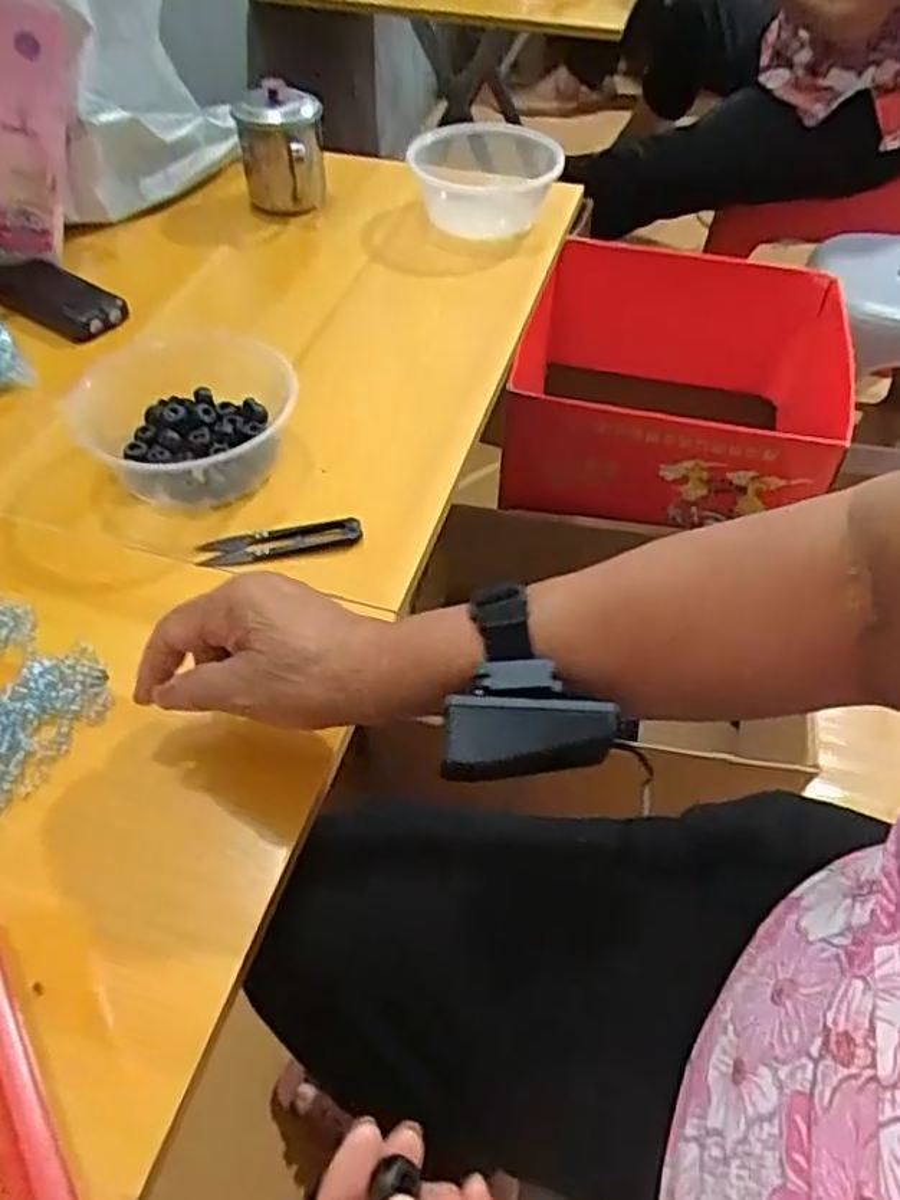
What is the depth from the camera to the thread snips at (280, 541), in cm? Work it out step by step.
Edges: (197, 557), (363, 530)
Real span across the line of sight ≈ 10.6 cm
Apparent span = √((363 − 197)² + (557 − 530)²) = 168 px
Focal length ≈ 820 px
Depth = focal length × real span / apparent span = 820 × 10.6 / 168 = 51.7 cm
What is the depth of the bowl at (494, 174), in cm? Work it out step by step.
Edges: (406, 161), (565, 161)
Real span across the line of sight ≈ 15.3 cm
Apparent span = 565 − 406 = 159 px
Depth = focal length × real span / apparent span = 820 × 15.3 / 159 = 78.9 cm
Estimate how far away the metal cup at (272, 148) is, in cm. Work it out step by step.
Edges: (276, 80), (277, 216)
Real span across the line of sight ≈ 13.2 cm
Apparent span = √((277 − 276)² + (216 − 80)²) = 136 px
Depth = focal length × real span / apparent span = 820 × 13.2 / 136 = 79.6 cm
